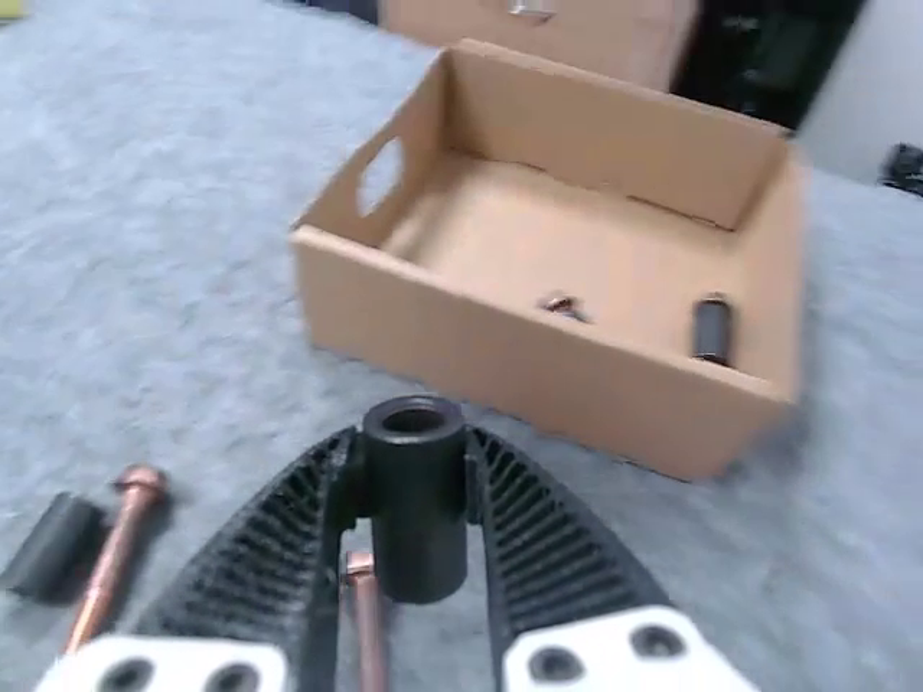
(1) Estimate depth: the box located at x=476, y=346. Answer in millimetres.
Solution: The depth is 253 millimetres.
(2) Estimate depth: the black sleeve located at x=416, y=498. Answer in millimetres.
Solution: The depth is 123 millimetres.
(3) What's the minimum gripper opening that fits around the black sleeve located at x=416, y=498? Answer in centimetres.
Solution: I'd put it at 2.0 centimetres.
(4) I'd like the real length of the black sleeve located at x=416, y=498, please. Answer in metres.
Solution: 0.042 metres, roughly.
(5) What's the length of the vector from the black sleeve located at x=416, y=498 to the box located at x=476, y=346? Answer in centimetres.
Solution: Best guess: 13.3 centimetres.
